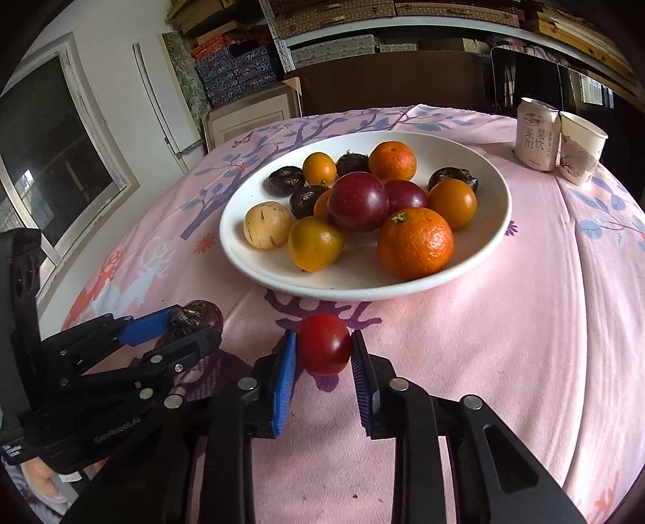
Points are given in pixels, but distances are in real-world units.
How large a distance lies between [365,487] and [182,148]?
62.63 inches

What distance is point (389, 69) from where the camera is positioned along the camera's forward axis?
74.0 centimetres

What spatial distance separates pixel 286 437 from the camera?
0.377ft

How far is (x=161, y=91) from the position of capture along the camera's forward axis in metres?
0.861

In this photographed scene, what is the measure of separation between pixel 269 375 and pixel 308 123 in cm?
51.4

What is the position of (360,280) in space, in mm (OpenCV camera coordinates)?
(23, 3, 160)

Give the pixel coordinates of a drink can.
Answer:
(538, 135)

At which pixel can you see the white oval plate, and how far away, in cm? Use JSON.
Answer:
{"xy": [490, 226], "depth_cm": 13.7}

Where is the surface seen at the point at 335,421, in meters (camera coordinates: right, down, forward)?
(0.006, 0.078, 0.116)

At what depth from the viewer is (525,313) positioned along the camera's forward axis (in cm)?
11.9

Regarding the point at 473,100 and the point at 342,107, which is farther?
the point at 342,107

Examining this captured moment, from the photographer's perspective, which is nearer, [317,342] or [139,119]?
[317,342]

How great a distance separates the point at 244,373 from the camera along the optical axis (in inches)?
5.78

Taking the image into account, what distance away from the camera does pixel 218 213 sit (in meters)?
0.297

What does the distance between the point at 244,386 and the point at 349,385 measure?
7.1cm

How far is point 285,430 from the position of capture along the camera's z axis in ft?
0.386

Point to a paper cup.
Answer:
(581, 147)

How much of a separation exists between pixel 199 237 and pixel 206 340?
0.178 metres

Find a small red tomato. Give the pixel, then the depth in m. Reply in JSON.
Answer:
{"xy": [325, 345], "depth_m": 0.115}

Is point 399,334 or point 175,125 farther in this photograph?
point 175,125

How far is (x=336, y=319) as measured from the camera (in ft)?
0.407
